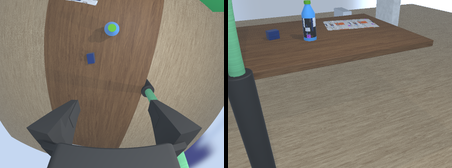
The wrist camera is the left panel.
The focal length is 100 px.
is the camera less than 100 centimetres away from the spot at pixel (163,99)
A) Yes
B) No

B)

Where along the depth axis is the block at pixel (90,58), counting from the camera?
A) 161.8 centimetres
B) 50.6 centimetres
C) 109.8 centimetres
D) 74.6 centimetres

B)

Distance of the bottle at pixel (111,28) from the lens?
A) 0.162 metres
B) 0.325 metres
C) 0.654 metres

B)

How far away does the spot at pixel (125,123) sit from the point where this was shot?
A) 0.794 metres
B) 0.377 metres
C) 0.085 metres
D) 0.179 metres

A)

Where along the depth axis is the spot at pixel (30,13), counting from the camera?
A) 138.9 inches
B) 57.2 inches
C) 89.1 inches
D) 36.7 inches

D)

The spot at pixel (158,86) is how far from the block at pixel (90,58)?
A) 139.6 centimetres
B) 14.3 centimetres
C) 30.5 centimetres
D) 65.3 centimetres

A)

